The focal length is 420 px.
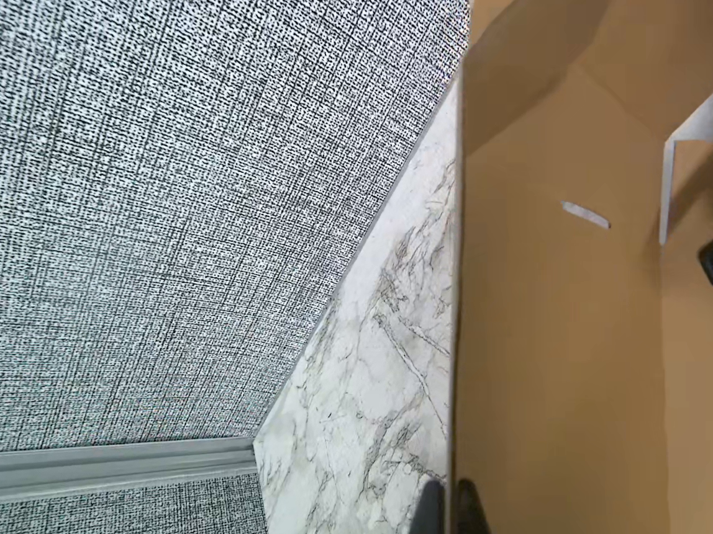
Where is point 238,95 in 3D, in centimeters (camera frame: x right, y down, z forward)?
(-10.9, -15.6, 44.0)

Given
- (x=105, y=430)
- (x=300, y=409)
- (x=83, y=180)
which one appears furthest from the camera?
(x=105, y=430)

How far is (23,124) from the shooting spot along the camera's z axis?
1.346 ft

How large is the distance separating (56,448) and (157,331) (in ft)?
0.659

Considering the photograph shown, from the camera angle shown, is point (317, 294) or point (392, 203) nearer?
point (392, 203)

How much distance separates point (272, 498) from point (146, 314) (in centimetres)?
27.9

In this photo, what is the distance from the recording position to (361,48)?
437 millimetres

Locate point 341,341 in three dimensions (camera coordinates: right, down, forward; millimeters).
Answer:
(-13, 86, 527)

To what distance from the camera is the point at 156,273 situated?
528mm

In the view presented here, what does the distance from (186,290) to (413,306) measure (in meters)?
0.288

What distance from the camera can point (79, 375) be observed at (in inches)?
22.62

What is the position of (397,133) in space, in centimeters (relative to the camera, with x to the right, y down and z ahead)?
(5.3, -14.8, 49.7)

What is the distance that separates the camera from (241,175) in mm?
488

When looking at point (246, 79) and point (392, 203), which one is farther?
point (392, 203)

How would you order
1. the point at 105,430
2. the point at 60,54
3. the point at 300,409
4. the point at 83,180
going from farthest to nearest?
the point at 105,430 > the point at 300,409 > the point at 83,180 > the point at 60,54

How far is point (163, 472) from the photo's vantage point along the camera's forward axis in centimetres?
67.2

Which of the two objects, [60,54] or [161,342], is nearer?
[60,54]

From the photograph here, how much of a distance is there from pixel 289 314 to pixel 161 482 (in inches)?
11.70

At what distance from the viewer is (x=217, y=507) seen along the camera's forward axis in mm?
674

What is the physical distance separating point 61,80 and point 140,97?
2.03 inches

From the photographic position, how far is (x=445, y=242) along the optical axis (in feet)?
1.310

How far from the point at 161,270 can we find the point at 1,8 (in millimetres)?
245

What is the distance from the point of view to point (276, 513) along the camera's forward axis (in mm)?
586
